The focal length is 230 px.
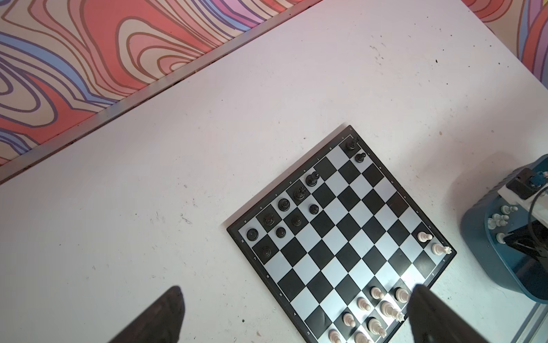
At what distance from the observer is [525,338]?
36.7 cm

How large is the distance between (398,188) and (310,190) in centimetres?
16.4

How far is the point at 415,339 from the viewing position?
83 mm

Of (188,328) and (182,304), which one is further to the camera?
(188,328)

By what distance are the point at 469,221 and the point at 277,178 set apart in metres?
0.347

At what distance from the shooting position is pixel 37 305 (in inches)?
14.07

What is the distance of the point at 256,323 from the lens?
0.360m

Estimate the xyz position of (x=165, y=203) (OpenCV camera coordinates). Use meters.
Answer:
(-0.173, 0.048, 0.396)

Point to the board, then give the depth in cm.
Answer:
(341, 249), 37.3 cm

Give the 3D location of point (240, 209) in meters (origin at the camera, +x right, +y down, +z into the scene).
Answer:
(-0.054, 0.060, 0.398)

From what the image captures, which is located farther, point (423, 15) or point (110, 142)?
point (423, 15)

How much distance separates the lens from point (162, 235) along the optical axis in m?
0.384

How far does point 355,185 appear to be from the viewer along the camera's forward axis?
15.75 inches

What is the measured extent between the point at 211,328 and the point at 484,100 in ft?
2.227

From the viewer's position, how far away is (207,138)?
1.396 feet

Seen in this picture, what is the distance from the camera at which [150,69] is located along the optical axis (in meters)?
0.441

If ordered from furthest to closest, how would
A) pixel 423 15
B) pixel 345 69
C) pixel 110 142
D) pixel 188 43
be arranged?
pixel 423 15, pixel 345 69, pixel 188 43, pixel 110 142

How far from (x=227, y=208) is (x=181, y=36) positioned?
11.70 inches
